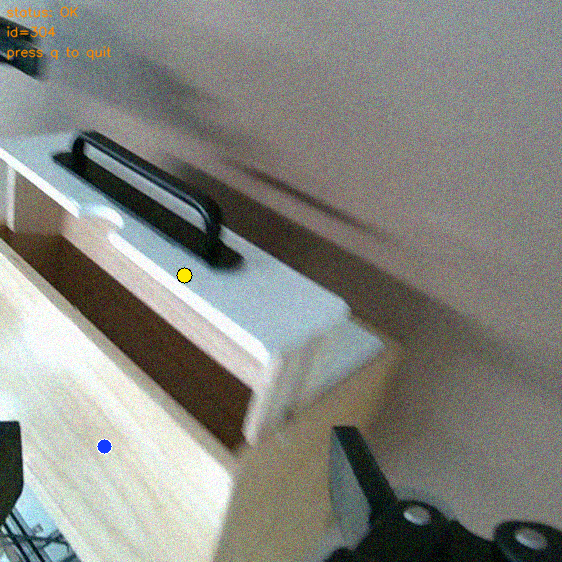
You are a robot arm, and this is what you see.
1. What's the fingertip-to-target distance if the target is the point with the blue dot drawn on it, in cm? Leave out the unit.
24.3
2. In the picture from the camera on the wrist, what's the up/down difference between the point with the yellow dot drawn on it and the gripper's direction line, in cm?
up: 2.7
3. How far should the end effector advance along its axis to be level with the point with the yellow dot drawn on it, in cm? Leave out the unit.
13.7
